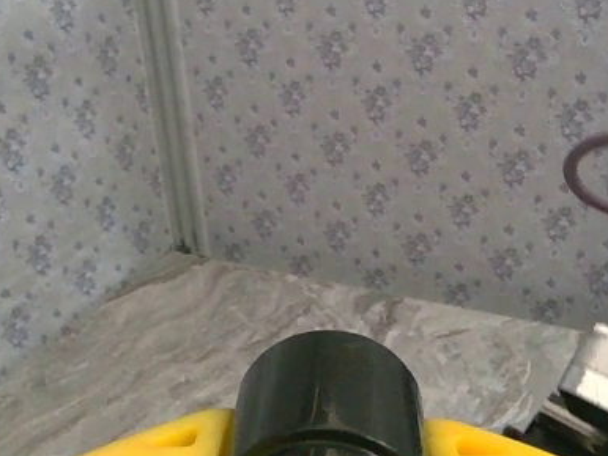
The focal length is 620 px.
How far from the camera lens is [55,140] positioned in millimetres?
725

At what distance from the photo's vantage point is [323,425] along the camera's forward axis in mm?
69

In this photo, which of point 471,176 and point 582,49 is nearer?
point 582,49

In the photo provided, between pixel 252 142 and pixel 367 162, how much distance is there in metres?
0.170

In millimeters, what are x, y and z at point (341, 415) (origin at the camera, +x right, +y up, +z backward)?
(4, -21, -70)

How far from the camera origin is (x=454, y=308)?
75.6cm

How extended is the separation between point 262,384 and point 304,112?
29.71 inches

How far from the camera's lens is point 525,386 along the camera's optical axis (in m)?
0.630

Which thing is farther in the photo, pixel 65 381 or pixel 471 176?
pixel 471 176

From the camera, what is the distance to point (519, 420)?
1.934 ft

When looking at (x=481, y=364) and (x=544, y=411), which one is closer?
(x=544, y=411)

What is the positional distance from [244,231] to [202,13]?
0.321m

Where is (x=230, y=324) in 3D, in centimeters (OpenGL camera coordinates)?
(-8.8, -11.7, -75.1)

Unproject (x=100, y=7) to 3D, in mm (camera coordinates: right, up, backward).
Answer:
(-250, 271, -757)

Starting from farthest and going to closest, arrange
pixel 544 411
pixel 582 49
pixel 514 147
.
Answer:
1. pixel 514 147
2. pixel 582 49
3. pixel 544 411

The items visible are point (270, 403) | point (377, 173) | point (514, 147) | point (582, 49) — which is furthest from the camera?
point (377, 173)

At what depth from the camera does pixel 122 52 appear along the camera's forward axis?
0.804 metres

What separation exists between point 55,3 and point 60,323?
0.380 meters

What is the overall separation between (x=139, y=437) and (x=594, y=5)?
676 millimetres

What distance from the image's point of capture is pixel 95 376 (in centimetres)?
68.0

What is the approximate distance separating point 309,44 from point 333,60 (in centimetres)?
3.6

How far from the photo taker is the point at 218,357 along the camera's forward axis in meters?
0.697

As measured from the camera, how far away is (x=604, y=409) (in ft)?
0.624
